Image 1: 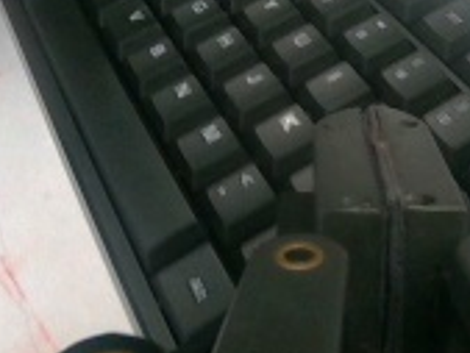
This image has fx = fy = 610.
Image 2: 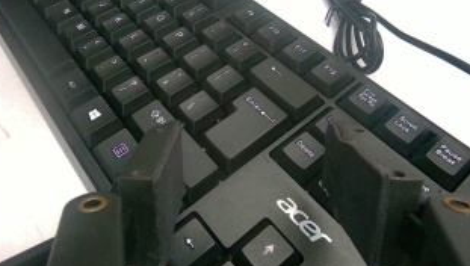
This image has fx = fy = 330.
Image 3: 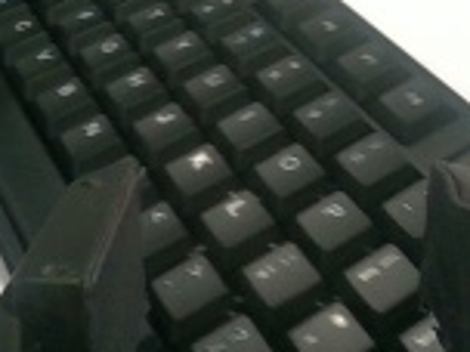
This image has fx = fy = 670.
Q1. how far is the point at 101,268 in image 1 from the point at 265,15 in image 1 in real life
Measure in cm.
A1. 8.7 cm.

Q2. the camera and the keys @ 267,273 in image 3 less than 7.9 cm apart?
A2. No.

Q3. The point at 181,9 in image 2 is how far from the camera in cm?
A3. 18.4 cm.

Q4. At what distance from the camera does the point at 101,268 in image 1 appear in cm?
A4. 17.3 cm.

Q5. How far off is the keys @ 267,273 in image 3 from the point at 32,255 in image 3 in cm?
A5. 8.5 cm.

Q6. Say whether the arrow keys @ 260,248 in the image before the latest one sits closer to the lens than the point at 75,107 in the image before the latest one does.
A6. Yes.

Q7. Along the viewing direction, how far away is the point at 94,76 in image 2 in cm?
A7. 16.0 cm.

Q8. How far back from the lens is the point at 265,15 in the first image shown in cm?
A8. 18.3 cm.

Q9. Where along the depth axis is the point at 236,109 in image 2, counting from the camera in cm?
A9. 14.4 cm.

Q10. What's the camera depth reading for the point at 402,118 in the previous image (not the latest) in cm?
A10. 14.1 cm.

